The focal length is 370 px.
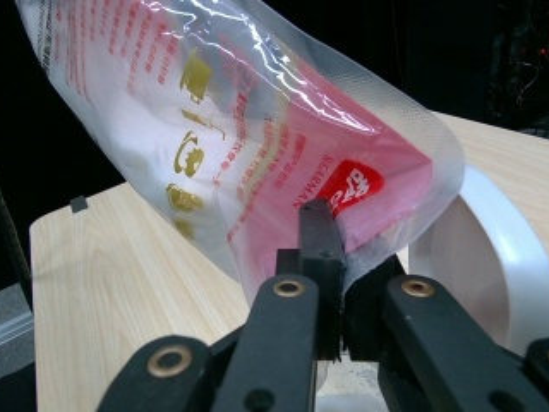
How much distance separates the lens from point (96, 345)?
12.86 inches

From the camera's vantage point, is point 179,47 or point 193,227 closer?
point 179,47

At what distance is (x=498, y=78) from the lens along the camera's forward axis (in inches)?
57.92

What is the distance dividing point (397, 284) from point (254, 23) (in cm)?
9.7

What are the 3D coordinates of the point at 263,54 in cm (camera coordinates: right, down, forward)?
(-0.3, -4.9, 12.1)

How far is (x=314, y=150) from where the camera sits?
0.376ft

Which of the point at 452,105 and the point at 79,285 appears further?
the point at 452,105

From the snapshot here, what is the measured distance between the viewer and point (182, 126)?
0.158 metres

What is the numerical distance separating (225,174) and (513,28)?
6.129ft

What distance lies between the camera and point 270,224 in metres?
0.140

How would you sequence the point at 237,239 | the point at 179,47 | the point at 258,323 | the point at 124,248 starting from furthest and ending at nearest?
1. the point at 124,248
2. the point at 237,239
3. the point at 179,47
4. the point at 258,323

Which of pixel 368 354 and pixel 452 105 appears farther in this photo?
pixel 452 105

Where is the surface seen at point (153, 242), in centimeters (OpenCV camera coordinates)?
(-13.8, 4.2, 43.7)

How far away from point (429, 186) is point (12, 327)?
1536 millimetres

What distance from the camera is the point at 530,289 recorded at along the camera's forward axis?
3.32 inches

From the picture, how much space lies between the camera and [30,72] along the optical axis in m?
1.059

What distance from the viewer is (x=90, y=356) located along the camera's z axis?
319 mm

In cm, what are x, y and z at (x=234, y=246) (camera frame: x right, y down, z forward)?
(-1.7, 1.7, 16.1)

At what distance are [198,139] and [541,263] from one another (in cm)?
12.5

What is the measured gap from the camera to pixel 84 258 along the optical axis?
441mm

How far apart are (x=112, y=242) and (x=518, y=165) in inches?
19.20

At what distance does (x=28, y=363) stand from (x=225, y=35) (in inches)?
53.12

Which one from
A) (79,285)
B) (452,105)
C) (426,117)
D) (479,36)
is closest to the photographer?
(426,117)
